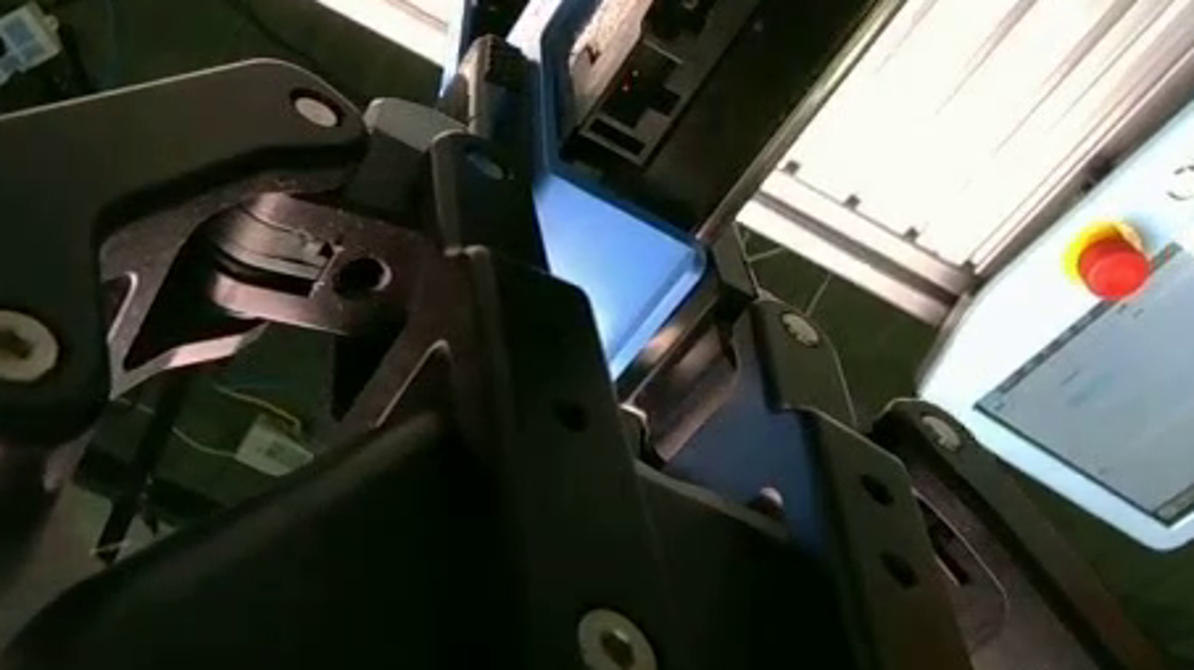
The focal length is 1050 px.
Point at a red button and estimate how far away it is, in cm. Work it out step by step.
Position in the image: (1113, 267)
Edge pixels: (1089, 243), (1138, 292)
Size in pixels = sqrt((1138 - 1089)^2 + (292 - 243)^2) = 69 px
Actual size ≈ 3.3 cm
Distance = focal length * actual size / size in pixels = 1050 * 3.3 / 69 = 50.2 cm
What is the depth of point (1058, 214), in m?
0.518
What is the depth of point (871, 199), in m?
0.540
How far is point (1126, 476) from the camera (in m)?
0.585
